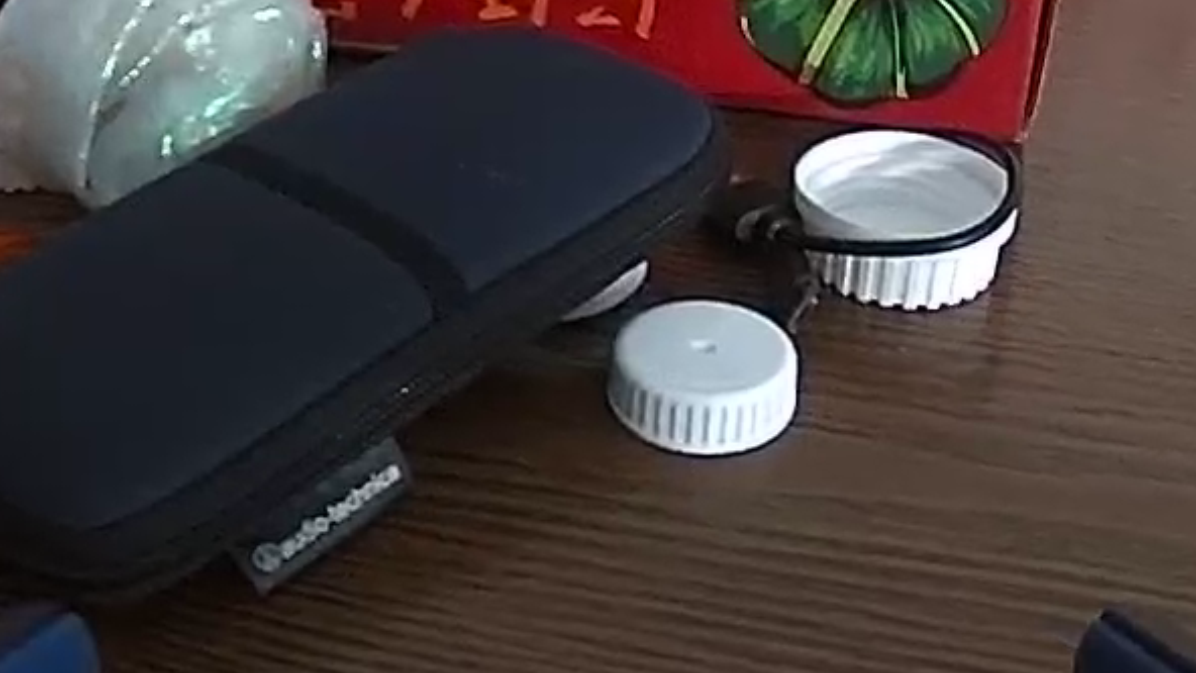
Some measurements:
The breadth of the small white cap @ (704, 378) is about 1.2 inches.
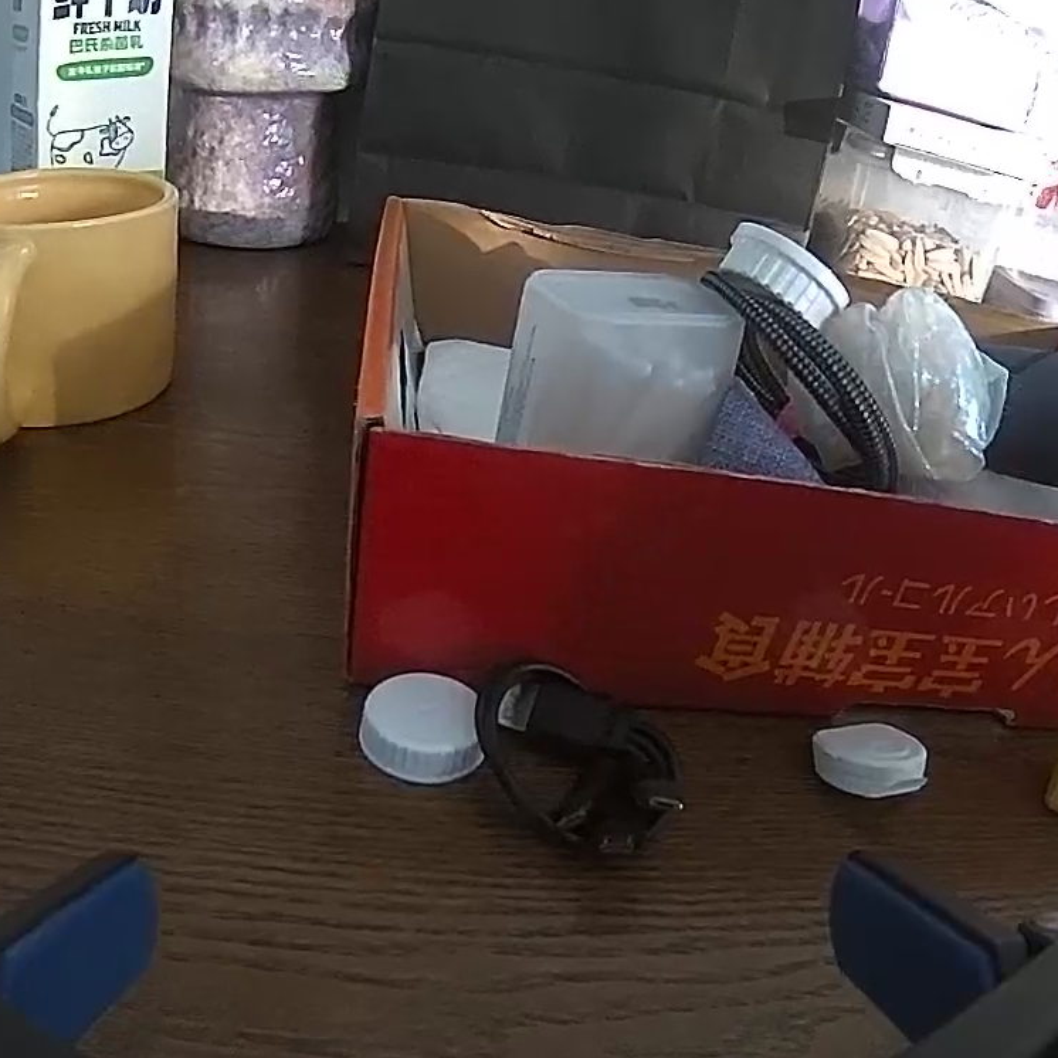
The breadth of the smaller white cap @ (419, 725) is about 1.0 inches.
